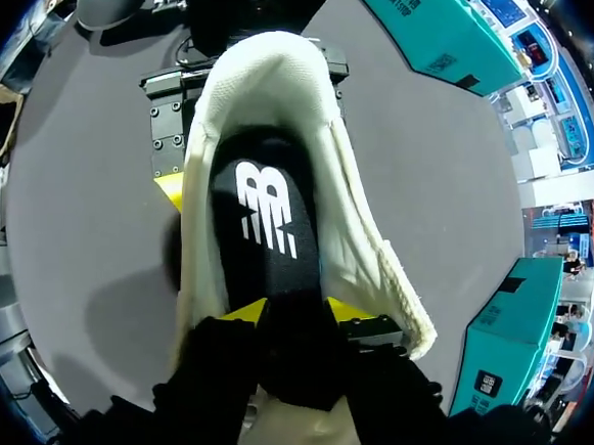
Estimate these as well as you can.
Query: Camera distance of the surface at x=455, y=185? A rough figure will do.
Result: approximately 23 centimetres
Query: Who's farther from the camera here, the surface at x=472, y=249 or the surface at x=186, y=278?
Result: the surface at x=472, y=249
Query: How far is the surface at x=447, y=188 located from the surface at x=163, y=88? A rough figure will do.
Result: approximately 30 centimetres
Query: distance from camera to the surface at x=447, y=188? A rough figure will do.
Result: approximately 22 centimetres
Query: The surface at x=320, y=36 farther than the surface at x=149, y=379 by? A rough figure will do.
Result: approximately 7 centimetres
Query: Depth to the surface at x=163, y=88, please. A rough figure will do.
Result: approximately 9 centimetres
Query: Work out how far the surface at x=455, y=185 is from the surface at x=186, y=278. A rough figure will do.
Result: approximately 31 centimetres
